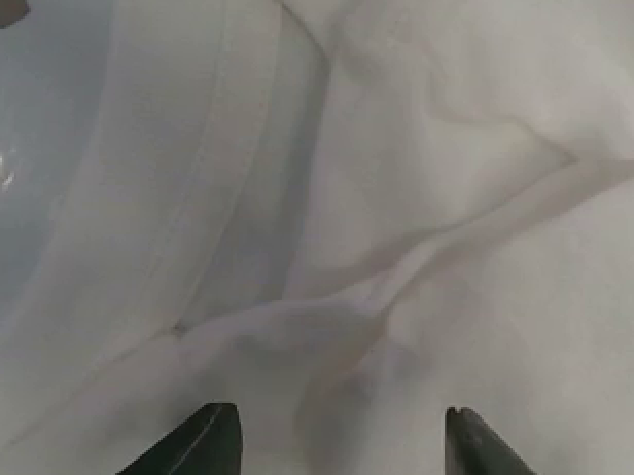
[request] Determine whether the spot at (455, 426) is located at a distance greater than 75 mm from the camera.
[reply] Yes
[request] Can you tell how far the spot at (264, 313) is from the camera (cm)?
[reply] The depth is 16.1 cm.
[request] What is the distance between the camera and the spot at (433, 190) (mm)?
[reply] About 162 mm from the camera.
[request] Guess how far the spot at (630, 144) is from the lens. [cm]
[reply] Depth: 16.4 cm.
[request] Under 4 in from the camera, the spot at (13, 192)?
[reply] No
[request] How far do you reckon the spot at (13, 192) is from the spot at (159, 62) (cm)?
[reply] Around 3.6 cm.
